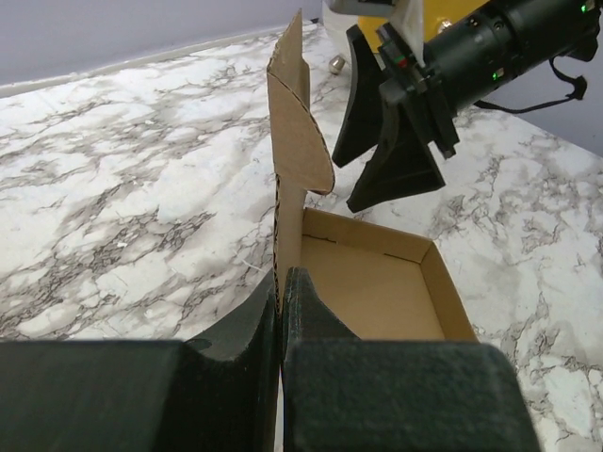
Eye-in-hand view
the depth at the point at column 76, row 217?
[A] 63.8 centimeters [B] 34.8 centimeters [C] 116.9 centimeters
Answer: [B] 34.8 centimeters
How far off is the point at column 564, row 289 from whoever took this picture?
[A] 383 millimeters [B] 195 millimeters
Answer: [A] 383 millimeters
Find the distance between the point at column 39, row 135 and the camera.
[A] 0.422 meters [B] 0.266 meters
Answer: [A] 0.422 meters
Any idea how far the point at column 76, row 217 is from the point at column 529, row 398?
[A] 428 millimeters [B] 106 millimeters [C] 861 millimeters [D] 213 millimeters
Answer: [A] 428 millimeters
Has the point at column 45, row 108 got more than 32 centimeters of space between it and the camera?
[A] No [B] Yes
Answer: [B] Yes
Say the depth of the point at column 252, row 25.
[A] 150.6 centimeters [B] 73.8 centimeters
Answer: [B] 73.8 centimeters
